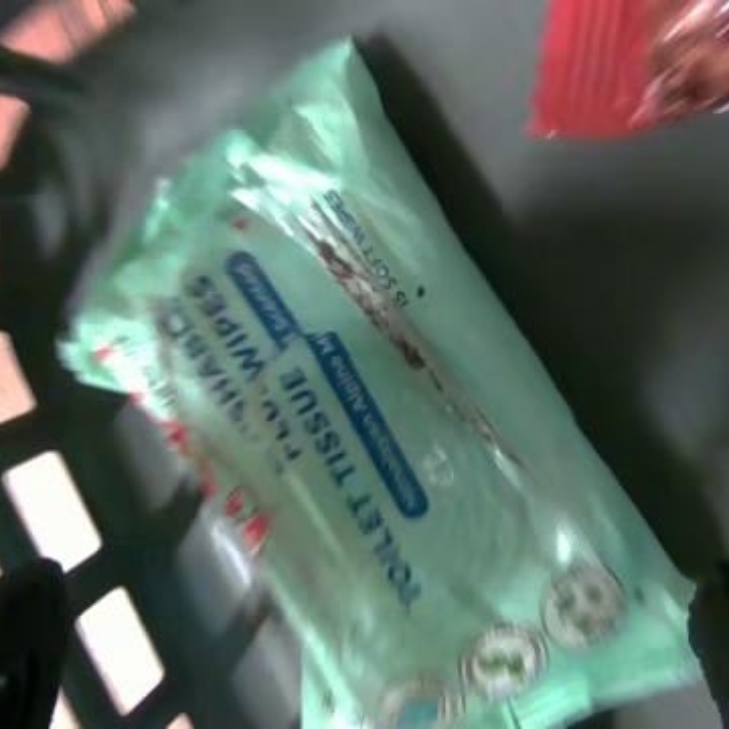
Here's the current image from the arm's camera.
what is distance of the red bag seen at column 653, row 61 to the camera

That's 8.4 centimeters.

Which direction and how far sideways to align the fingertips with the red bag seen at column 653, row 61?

Something like 3.6 centimeters right.

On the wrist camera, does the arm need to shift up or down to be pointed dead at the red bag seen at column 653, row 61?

Up, in its own frame.

